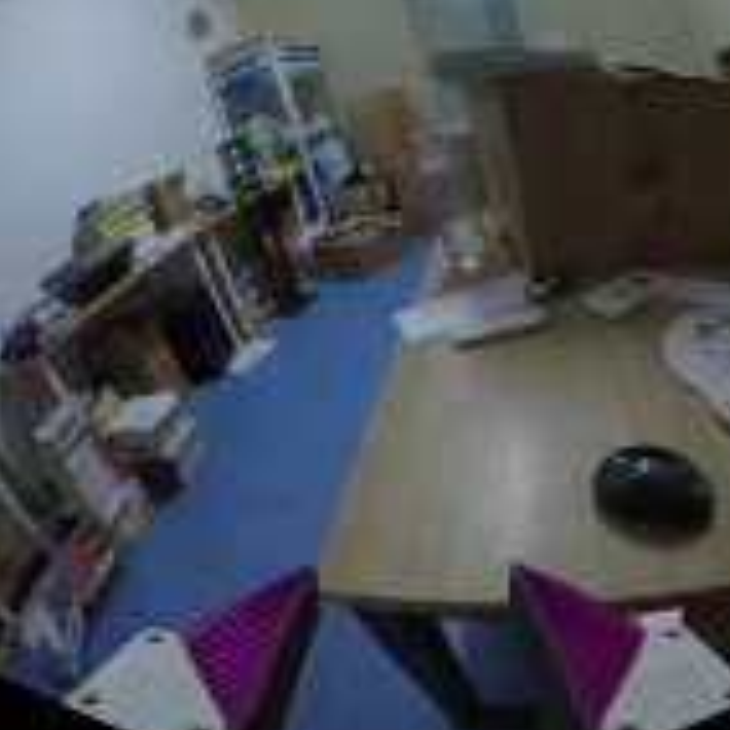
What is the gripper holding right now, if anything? Nothing, it's empty
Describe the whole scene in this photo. This is a cluttered room with a blue floor and pale walls, seen from just above the edge of a wooden desk. The desk holds a black mouse, some papers, a clear jar and a big cardboard box. Along the left side, a long table is piled with assorted items, with more boxes and stacks underneath and a shelving unit at the far end.
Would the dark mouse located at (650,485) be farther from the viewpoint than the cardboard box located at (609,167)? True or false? False.
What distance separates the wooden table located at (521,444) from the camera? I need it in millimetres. 387 millimetres.
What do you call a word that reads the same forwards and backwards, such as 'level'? A palindrome
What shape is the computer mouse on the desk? It is a smooth, rounded oval.
